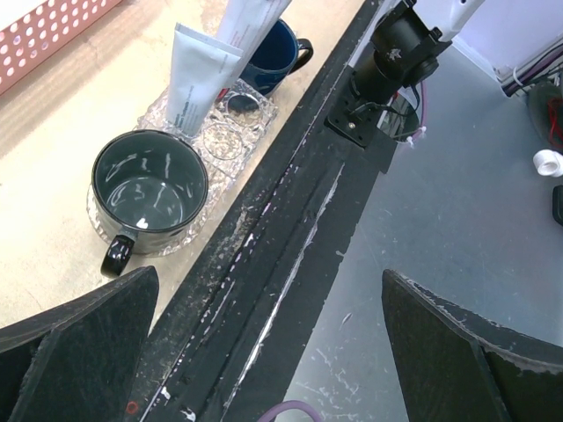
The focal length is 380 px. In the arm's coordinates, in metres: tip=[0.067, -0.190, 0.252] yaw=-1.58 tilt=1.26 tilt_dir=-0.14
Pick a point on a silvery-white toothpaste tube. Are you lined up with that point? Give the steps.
Silvery-white toothpaste tube: at (206, 59)
Going straight down, the gripper lands at: (176, 330)
Offset right in the picture ≈ -0.023 m (as if seen from straight overhead; perspective puts the point's pixel right of the landing spot)
Offset up in the picture ≈ 0.178 m
Picture right, in the arm's axes = (cos(yaw), sin(yaw)) = (cos(-1.58), sin(-1.58)) = (-0.009, -1.000)
Picture up, in the arm's axes = (-sin(yaw), cos(yaw)) = (1.000, -0.009)
Move = offset right · picture right + offset up · picture up = -0.023 · (-0.009, -1.000) + 0.178 · (1.000, -0.009) = (0.178, 0.021) m
Target = tip + move = (0.067, -0.190) + (0.178, 0.021) = (0.245, -0.169) m
Length of the move = √(0.178² + 0.021²) = 0.179 m
Lined up (within 0.02 m)? 0.179 ≥ 0.02, so no
